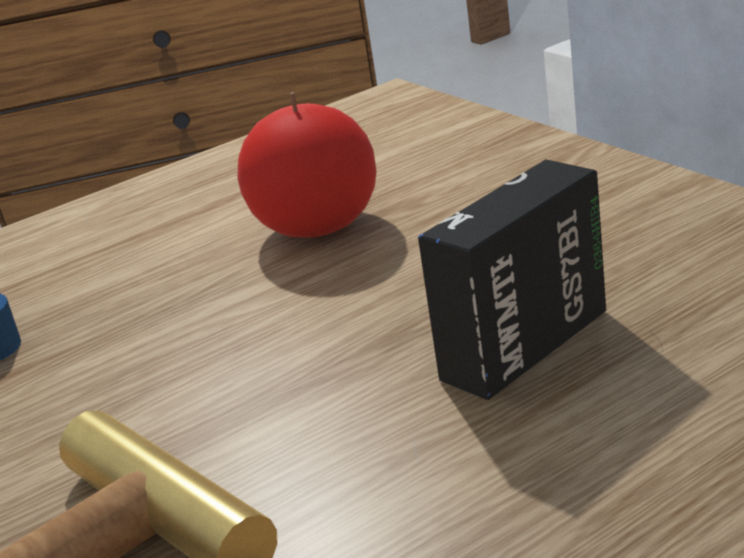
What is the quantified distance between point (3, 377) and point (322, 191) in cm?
18.5

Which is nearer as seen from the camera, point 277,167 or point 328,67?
point 277,167

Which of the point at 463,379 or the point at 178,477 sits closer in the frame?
the point at 178,477

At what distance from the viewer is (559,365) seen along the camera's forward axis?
510 millimetres

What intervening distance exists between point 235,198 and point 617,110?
38.4 cm

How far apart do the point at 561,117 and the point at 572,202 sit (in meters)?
1.354

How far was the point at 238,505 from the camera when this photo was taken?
419 mm

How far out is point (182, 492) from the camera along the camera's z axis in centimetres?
42.8

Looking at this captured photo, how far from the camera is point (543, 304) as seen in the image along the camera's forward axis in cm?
50.6

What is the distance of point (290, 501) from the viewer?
0.456 meters

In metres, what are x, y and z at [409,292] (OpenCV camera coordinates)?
(0.019, 0.007, 0.588)

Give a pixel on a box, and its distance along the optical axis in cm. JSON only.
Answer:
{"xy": [514, 276], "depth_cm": 48.6}

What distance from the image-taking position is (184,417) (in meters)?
0.519

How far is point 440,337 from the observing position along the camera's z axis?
0.499 meters

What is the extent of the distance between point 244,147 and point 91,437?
0.719 feet

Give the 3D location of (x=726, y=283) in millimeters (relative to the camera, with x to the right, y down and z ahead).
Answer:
(165, 2, 549)

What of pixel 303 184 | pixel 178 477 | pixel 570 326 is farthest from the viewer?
pixel 303 184

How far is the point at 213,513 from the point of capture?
16.32 inches
